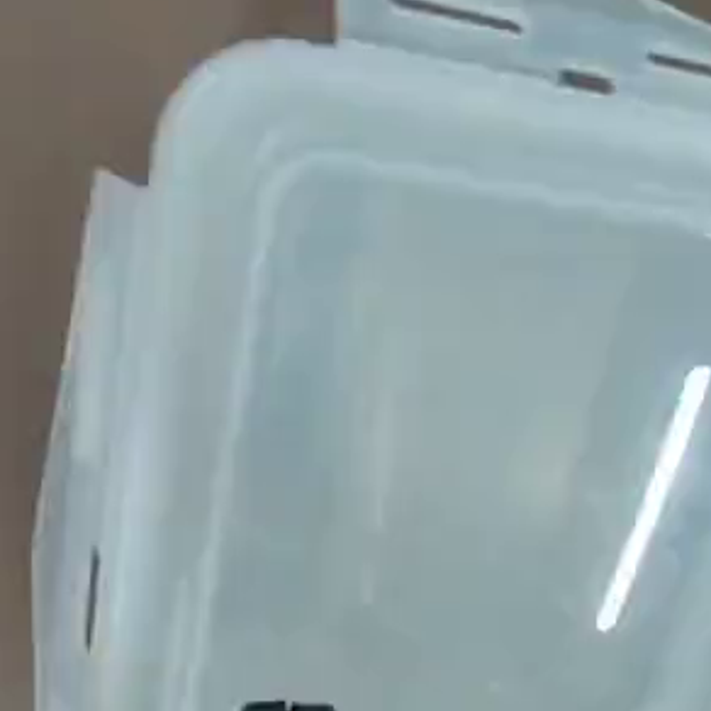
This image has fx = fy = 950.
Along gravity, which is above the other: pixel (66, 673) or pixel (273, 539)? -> The one that's higher is pixel (273, 539).
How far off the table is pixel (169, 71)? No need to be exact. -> Measured up from the table, pixel (169, 71) is at 0 inches.
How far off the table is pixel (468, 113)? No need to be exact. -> Relative to the table, the height of pixel (468, 113) is 5 inches.
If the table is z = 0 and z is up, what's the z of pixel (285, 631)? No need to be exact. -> Measured up from the table, pixel (285, 631) is at 2 inches.
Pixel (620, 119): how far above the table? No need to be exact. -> Measured up from the table, pixel (620, 119) is at 5 inches.
